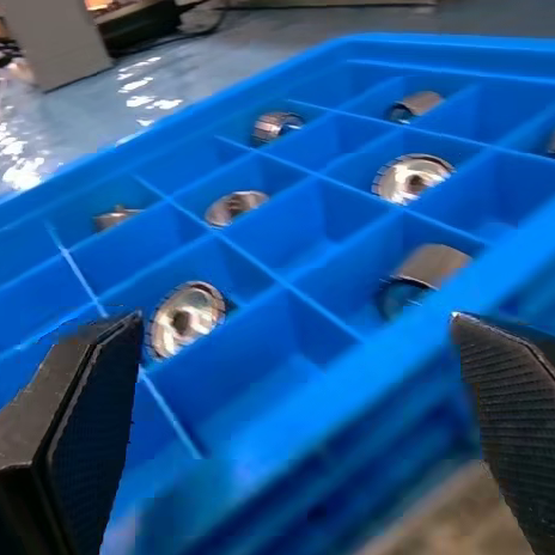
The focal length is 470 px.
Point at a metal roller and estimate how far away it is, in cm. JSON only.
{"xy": [432, 263], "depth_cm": 16.4}
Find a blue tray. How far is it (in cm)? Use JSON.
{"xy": [315, 413], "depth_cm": 10.3}
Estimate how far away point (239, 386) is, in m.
0.17
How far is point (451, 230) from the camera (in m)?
0.17
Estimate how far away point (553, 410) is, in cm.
7.0
